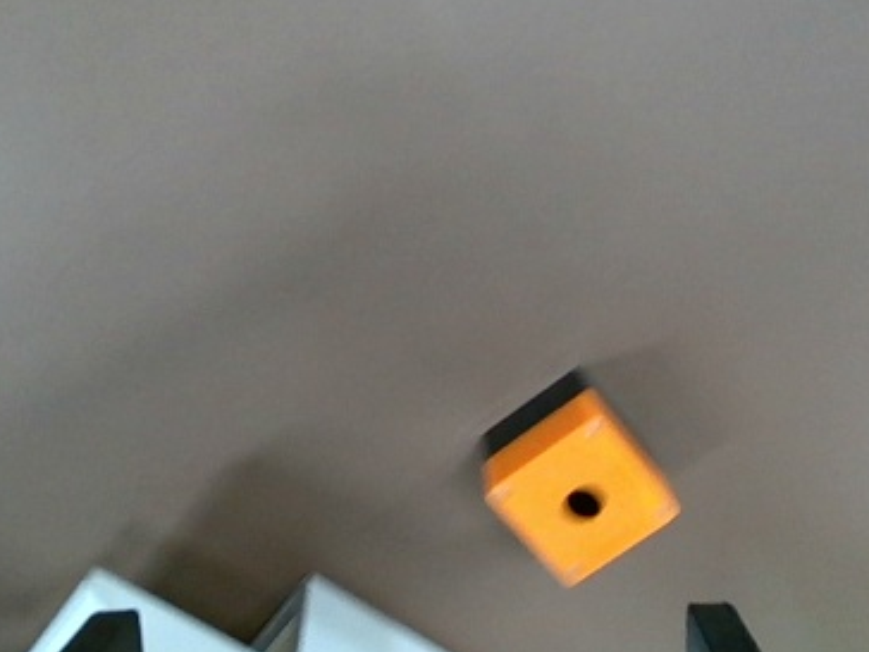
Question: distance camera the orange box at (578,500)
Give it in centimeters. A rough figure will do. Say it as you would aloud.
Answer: fifty centimetres

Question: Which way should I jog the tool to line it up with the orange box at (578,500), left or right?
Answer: right

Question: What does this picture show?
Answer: An orange block with a round dark hole and a black base sits on a plain brownish-grey surface, with white angular objects partly visible at the bottom left and dark gripper fingertips at the bottom edge.

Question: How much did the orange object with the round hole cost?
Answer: The photo can't tell what the orange object cost.

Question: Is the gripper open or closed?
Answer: Open, fingers wide apart

